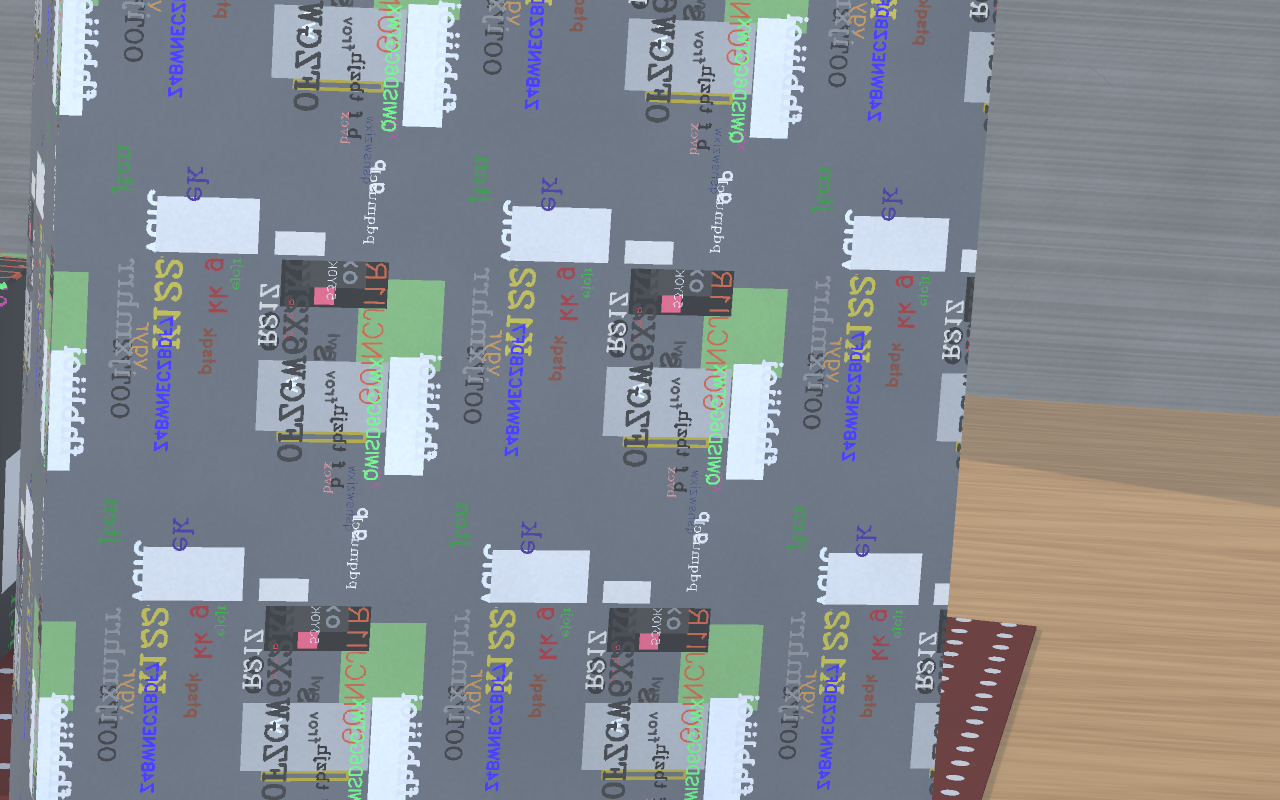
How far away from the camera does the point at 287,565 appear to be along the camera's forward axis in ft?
2.213

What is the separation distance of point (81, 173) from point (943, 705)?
342 millimetres

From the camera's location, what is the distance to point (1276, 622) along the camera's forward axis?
40.71 inches

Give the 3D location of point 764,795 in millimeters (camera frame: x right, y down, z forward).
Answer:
(22, 69, 702)

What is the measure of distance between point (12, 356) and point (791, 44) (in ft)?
0.953

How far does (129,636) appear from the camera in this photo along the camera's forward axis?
671mm

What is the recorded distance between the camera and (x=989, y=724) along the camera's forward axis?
921 mm

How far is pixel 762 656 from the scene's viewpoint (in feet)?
2.285

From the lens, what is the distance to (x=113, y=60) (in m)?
0.650

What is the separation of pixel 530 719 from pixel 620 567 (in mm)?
31

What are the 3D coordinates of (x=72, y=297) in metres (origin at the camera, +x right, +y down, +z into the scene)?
(-0.093, -0.017, 0.657)

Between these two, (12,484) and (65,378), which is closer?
(65,378)

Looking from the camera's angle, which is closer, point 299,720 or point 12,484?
point 299,720

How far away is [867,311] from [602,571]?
0.209ft

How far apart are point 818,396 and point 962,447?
0.535 metres

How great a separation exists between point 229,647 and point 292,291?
0.203ft

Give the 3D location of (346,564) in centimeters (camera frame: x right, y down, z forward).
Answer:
(-5.0, 2.8, 67.7)

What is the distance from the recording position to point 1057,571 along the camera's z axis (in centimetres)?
107.3

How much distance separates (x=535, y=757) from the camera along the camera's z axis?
2.268ft

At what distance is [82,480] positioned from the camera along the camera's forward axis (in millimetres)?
664
